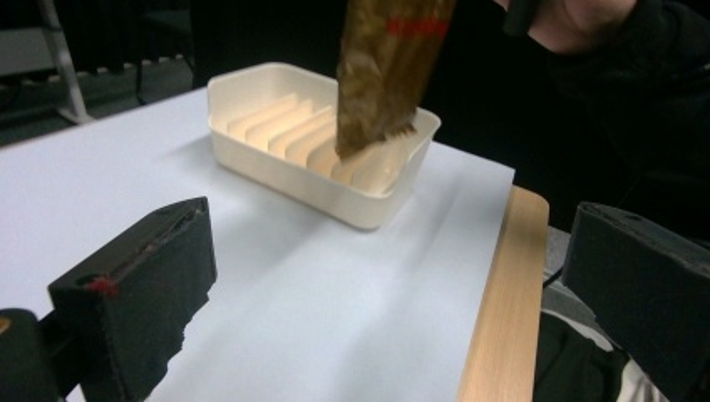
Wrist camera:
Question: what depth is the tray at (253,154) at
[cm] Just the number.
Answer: 37.0

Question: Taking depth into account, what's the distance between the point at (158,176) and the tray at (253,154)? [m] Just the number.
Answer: 0.109

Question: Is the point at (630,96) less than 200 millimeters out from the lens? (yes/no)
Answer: no

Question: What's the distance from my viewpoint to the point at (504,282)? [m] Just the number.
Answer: 0.367

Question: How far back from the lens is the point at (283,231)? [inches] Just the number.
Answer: 13.7

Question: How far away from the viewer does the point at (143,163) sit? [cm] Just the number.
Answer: 39.9

